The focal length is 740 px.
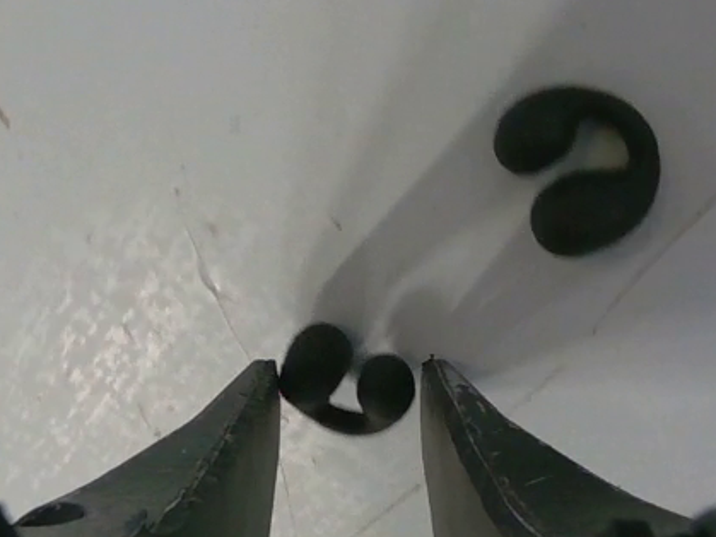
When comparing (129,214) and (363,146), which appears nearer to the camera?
(363,146)

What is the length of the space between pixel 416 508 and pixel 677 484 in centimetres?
5.8

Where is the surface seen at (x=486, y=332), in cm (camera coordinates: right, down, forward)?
(2.5, 1.2, 14.2)

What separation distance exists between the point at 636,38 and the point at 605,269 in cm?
3.9

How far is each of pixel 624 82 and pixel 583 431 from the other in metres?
0.07

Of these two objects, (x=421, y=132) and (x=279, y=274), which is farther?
(x=279, y=274)

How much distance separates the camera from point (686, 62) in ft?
0.36

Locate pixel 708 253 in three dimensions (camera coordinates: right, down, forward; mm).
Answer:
(58, -2, 123)

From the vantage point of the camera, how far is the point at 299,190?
138 millimetres

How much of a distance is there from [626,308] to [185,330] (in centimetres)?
9.2

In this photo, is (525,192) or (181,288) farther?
(181,288)

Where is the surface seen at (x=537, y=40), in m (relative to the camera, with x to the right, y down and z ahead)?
(0.028, -0.035, 0.114)

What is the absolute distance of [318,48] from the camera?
0.406 feet

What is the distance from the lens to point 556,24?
0.368 feet

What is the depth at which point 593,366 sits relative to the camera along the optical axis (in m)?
0.14

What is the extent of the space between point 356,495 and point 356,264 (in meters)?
0.06

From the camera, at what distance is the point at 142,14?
5.10 inches

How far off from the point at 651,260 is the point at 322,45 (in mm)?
67

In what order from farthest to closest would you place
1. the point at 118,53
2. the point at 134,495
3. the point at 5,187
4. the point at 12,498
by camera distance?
the point at 12,498 > the point at 5,187 > the point at 118,53 > the point at 134,495

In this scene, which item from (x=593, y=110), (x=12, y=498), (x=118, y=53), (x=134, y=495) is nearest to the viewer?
(x=134, y=495)

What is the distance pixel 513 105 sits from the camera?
0.12 meters

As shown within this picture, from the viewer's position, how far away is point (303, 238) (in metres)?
0.14

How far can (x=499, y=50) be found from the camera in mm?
116
